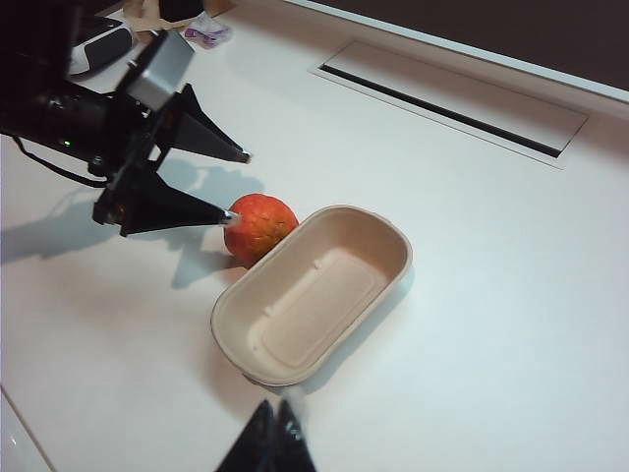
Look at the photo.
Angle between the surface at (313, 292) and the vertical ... 89°
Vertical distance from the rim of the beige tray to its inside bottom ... 4.6 centimetres
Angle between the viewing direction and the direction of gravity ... 40°
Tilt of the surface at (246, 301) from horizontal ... 75°
